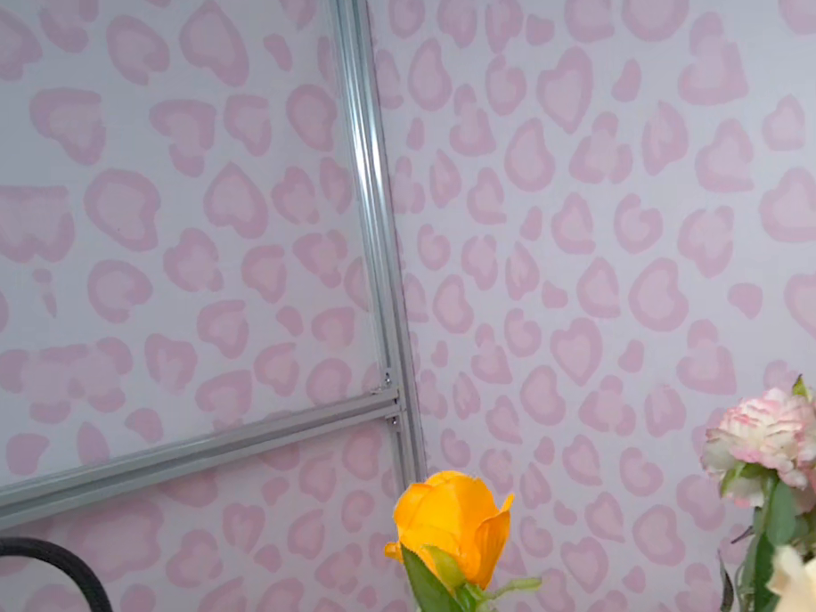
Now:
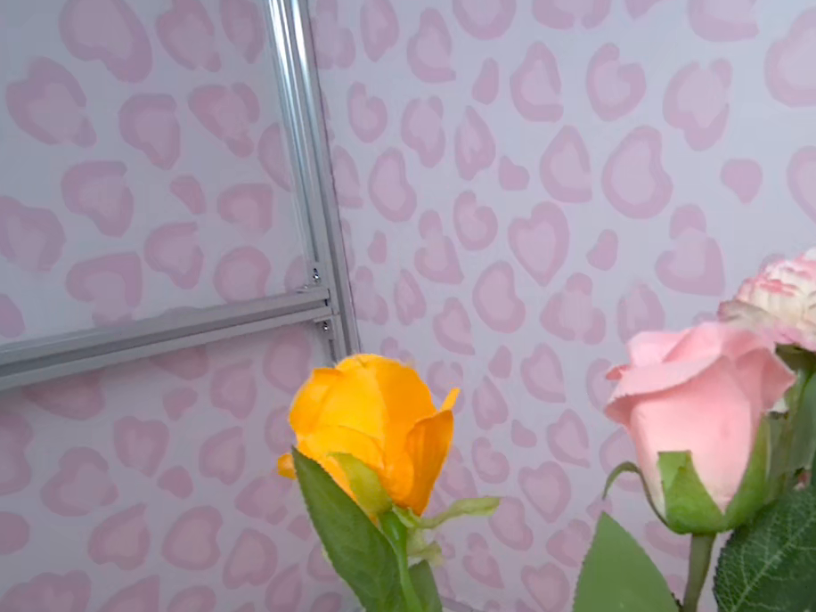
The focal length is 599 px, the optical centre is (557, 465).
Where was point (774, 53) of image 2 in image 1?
[767, 201]
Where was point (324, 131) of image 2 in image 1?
[398, 261]
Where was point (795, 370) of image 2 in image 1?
[765, 478]
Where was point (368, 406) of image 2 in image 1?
[449, 510]
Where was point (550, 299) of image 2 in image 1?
[586, 397]
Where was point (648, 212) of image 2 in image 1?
[668, 326]
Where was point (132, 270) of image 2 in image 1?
[244, 383]
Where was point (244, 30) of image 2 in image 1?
[337, 189]
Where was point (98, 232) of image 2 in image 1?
[221, 355]
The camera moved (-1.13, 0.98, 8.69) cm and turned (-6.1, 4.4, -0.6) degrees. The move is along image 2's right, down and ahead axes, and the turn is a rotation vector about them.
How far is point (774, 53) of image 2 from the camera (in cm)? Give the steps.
Same point in image 1: (767, 201)
Lens distortion: small, but non-square pixels can throw off triangulation
Depth by eye ~ 47.3 cm
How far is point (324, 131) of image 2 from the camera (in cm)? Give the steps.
Same point in image 1: (398, 261)
Lens distortion: small, but non-square pixels can throw off triangulation
Depth by eye ~ 70.4 cm
